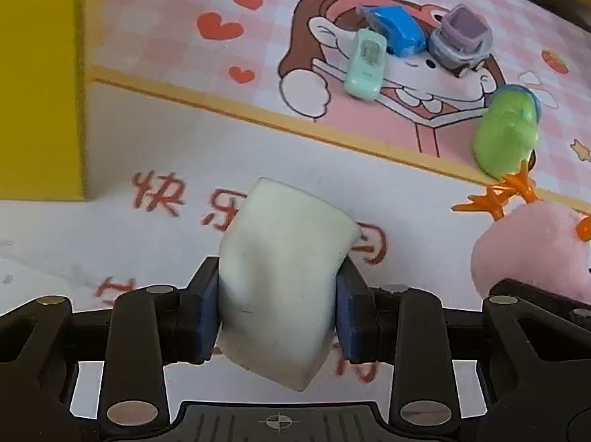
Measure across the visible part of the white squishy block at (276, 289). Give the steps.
True span ≈ 5.6 cm
Endpoints: (255, 373), (303, 190)
Span in the image = √((303 − 255)² + (373 − 190)²) = 189 px
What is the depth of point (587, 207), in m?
0.338
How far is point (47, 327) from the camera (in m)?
0.081
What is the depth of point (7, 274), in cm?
19.6
